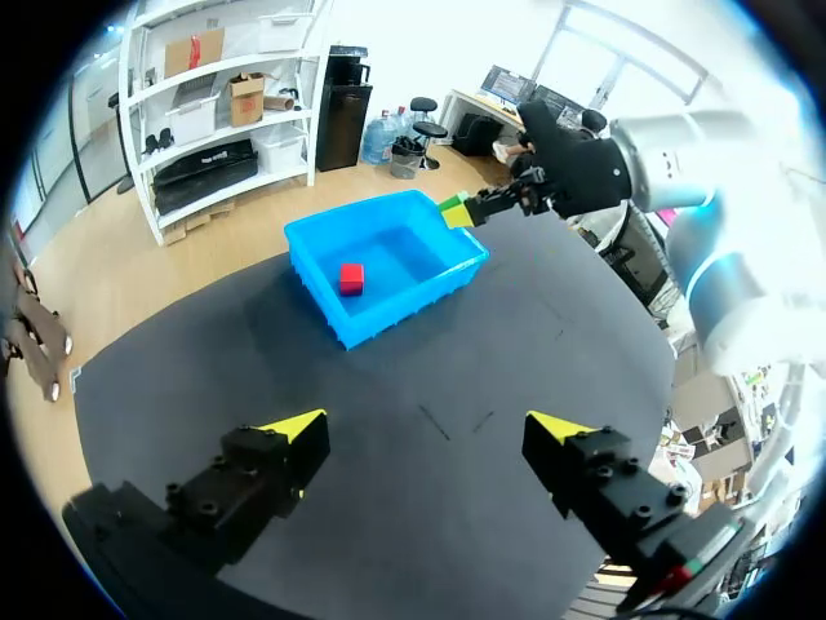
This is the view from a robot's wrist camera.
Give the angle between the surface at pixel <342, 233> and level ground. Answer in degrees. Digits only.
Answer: 85
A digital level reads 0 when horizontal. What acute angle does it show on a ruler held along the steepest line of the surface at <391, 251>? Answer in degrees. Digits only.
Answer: 2
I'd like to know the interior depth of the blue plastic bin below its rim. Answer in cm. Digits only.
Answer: 6.9
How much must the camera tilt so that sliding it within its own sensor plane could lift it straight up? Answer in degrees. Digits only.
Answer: 52
